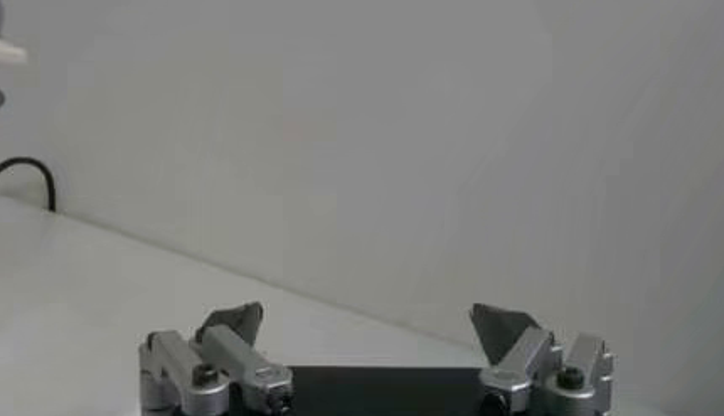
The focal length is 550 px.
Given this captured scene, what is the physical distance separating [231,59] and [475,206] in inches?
10.31

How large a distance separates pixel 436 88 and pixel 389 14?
0.076 metres

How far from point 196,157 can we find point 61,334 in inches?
8.42

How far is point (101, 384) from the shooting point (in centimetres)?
33.9

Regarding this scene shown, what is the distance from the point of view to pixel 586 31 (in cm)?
44.5

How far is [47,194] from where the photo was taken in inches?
22.61

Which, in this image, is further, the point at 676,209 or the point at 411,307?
the point at 411,307

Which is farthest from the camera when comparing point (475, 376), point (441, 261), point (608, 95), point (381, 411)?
point (441, 261)

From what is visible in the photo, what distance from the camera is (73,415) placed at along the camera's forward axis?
1.018ft

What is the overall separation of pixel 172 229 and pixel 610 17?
1.458 ft

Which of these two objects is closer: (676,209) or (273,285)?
(676,209)

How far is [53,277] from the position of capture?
17.64 inches

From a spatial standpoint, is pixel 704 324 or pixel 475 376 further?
pixel 704 324

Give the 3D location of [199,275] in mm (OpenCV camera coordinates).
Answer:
(-156, 64, 524)

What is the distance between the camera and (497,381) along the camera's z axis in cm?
15.5

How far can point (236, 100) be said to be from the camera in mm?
515

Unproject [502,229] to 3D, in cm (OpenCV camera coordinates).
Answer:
(12.3, 1.9, 49.2)

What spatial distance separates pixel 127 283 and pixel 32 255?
0.292 ft

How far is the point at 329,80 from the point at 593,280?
0.291 m

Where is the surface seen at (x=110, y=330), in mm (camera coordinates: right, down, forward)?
(-183, 89, 397)

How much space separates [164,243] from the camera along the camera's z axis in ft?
1.841

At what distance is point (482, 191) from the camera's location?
19.22 inches

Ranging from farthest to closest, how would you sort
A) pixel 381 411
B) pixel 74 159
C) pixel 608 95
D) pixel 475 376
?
pixel 74 159 → pixel 608 95 → pixel 475 376 → pixel 381 411
